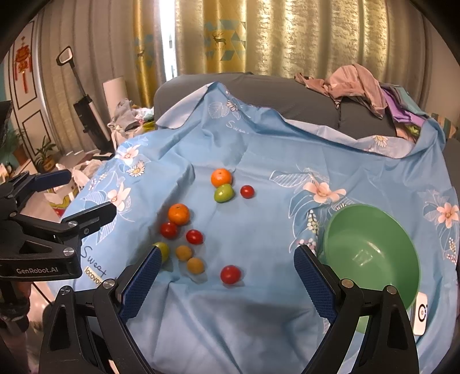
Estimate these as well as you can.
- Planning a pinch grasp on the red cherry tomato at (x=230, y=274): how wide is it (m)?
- Around 0.029m, I'd say.
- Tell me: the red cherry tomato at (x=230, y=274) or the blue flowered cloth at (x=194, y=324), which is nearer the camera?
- Should be the blue flowered cloth.
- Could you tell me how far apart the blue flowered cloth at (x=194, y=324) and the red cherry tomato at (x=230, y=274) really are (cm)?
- My estimate is 8.7cm.
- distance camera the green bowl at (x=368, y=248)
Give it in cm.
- 24.9cm from the camera.
